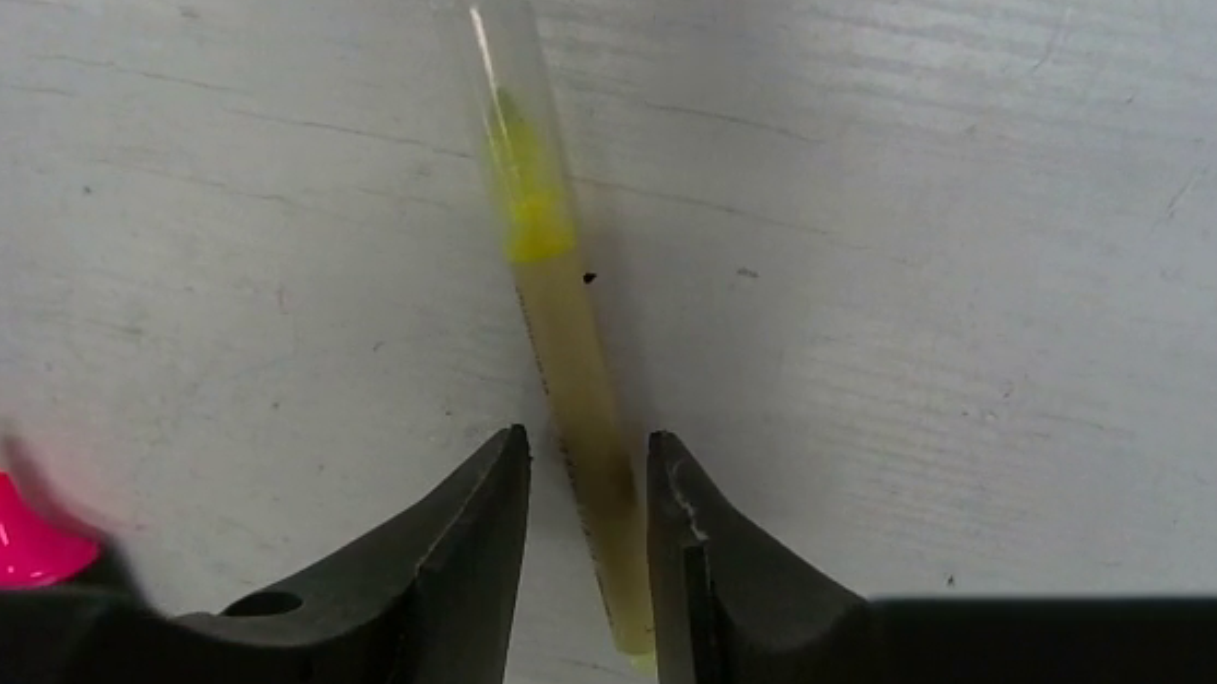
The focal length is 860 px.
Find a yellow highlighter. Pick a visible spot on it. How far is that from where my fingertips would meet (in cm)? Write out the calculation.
Where the fingertips would meet: at (584, 453), depth ≈ 14.9 cm
Yellow highlighter: at (492, 33), depth ≈ 13.3 cm
Ahead = object depth - fingertip depth = 13.3 - 14.9 = -1.6 cm
Right of the fingertips ≈ -1.4 cm
Down from the fingertips ≈ -6.7 cm
Distance = √(ahead² + right² + down²) = √((-1.6)² + (-1.4)² + (-6.7)²) = 7.0 cm
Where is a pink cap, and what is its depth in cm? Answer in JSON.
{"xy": [25, 551], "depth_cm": 16.2}
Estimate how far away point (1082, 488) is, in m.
0.15
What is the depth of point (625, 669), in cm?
17.1
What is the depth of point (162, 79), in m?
0.14
